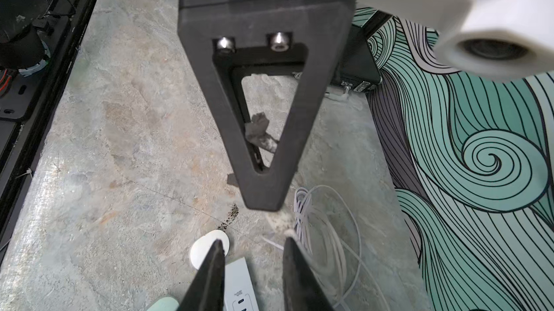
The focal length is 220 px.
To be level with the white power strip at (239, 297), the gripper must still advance 4.5 in.
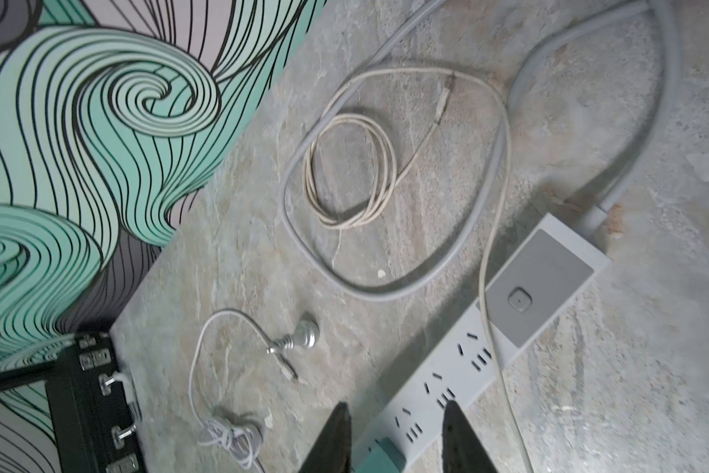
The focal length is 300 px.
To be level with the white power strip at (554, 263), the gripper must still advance 4.1 in.
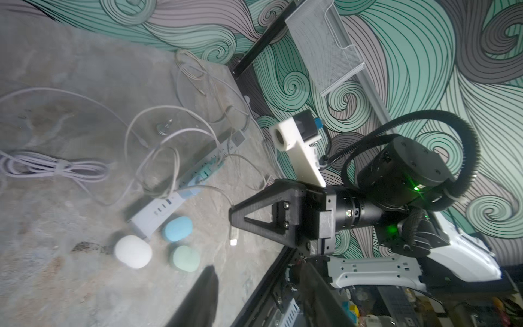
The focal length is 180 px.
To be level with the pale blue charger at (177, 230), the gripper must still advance 8.5 in.
